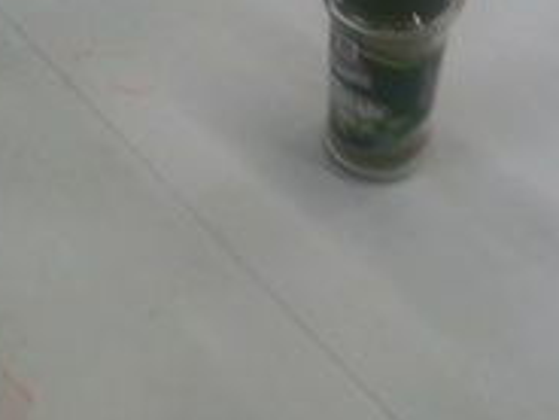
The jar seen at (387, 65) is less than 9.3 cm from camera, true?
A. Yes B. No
B.
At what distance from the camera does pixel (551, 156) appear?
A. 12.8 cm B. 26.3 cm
B.
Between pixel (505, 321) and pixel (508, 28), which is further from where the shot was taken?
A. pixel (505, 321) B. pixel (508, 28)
B.
